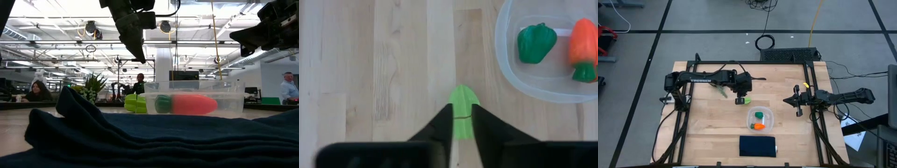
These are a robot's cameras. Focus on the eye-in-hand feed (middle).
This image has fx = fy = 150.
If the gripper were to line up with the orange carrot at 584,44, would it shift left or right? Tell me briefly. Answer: From what I can see, right.
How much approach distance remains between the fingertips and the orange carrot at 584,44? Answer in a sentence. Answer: It's 12.0 cm.
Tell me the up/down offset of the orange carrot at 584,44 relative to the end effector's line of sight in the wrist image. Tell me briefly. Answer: Target offset 3.8 cm up.
